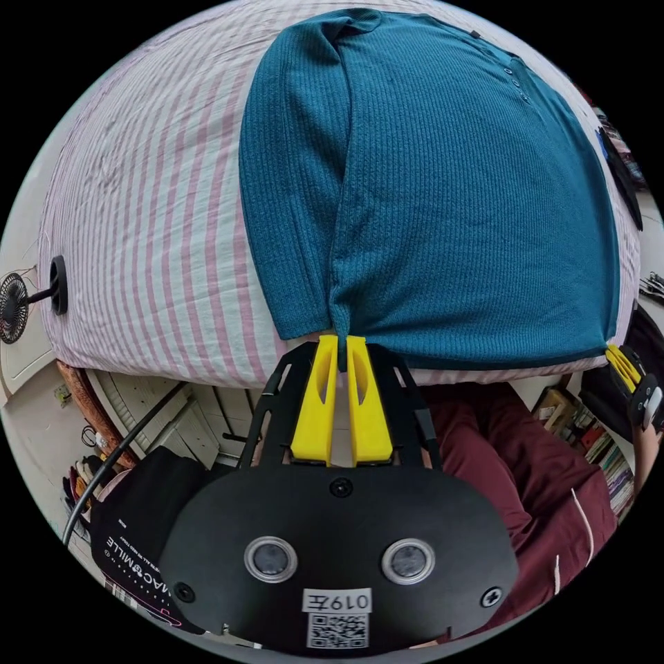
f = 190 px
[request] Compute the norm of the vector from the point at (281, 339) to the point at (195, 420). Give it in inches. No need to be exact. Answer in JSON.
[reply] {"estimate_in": 54}
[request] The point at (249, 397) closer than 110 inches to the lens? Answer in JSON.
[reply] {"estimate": true}
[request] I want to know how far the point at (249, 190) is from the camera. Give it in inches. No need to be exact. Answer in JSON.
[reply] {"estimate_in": 6}
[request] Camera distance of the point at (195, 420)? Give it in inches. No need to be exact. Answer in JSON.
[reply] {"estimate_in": 42}
